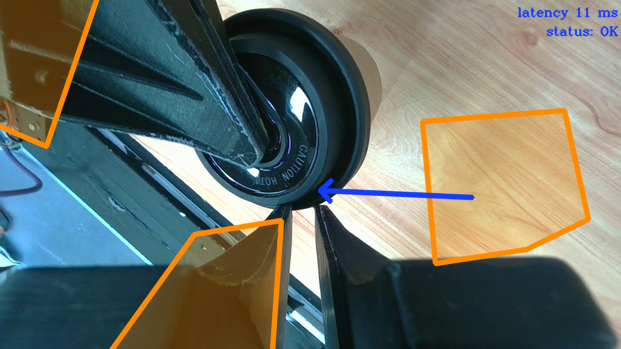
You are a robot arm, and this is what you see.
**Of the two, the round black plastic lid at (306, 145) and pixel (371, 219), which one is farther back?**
pixel (371, 219)

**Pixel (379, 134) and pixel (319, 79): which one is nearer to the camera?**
pixel (319, 79)

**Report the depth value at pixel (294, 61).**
about 10.8 centimetres

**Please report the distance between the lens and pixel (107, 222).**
about 41.3 centimetres

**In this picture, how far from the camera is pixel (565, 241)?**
about 19.1 centimetres

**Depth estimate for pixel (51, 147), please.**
about 39.8 centimetres

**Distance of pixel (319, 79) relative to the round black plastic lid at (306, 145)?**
about 2.5 centimetres

